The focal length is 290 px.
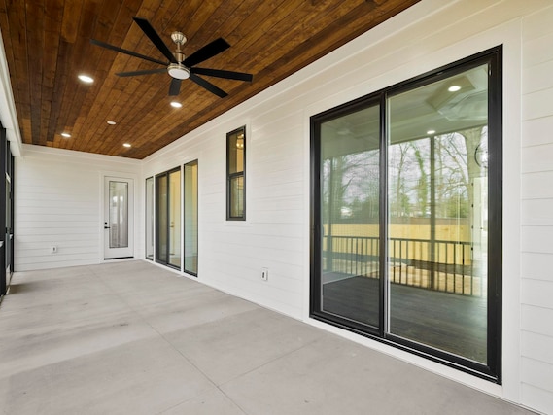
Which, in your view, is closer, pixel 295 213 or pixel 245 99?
pixel 295 213

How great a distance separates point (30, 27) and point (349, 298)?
402 centimetres

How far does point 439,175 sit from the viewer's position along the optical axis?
12.0ft

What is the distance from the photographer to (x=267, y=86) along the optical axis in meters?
3.70

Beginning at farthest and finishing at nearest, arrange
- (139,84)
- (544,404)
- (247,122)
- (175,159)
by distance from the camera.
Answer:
(175,159) → (247,122) → (139,84) → (544,404)

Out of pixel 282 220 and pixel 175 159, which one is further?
pixel 175 159

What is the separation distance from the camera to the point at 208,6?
2.24 meters

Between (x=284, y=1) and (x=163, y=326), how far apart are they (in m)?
3.28

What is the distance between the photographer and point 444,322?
2.99 m

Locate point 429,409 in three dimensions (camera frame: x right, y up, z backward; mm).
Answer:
(947, -1255, -1787)

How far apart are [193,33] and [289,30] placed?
85cm

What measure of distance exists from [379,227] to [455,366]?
1.17 meters

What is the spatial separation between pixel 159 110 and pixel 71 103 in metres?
1.20

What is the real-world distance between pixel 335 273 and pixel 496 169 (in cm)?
186

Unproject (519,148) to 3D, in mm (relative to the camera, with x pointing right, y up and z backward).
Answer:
(1542, 376, -1829)

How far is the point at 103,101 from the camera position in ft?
13.2

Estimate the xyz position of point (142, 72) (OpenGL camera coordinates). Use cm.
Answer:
(-119, 120, -254)

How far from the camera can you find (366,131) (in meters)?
2.84

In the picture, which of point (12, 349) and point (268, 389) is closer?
point (268, 389)

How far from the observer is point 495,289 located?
76.5 inches

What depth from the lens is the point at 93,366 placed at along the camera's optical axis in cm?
228

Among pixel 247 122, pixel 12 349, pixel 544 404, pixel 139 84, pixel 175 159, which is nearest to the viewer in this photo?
pixel 544 404

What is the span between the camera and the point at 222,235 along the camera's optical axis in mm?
4740
